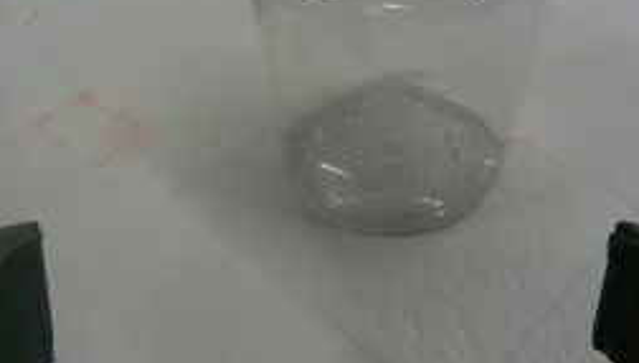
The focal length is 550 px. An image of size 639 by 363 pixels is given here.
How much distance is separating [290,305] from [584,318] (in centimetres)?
8.2

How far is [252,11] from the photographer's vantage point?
26.0 centimetres

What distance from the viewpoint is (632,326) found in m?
0.084

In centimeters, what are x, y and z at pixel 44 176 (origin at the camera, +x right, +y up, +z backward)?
(-10.7, 0.2, -20.5)

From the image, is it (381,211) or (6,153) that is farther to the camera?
(6,153)

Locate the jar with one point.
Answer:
(399, 95)

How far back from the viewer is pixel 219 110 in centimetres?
22.0

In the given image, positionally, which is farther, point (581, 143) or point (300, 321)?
point (581, 143)

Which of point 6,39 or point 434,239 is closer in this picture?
point 434,239

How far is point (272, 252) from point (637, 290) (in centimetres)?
11.2

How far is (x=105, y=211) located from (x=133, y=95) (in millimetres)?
61

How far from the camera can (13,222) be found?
0.192 meters

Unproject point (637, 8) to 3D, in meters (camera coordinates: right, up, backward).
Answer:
(0.127, 0.069, -0.237)

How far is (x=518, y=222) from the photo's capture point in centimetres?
17.7

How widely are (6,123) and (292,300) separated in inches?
5.98

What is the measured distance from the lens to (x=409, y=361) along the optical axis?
0.152 m

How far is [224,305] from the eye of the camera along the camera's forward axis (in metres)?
0.166

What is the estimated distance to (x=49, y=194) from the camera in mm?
199
